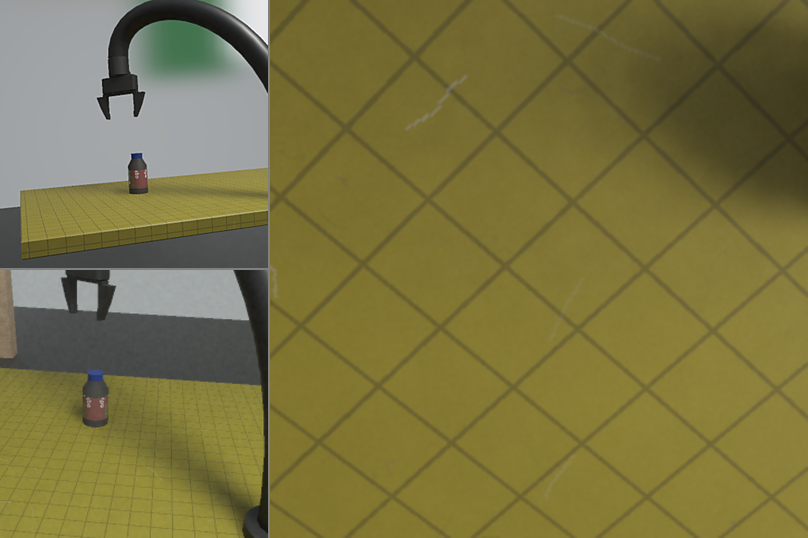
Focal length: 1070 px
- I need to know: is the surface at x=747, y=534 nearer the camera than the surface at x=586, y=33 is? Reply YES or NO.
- NO
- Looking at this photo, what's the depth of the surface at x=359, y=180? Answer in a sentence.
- The camera is 326 mm from the surface at x=359, y=180.
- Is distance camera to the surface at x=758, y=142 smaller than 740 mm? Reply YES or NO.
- YES
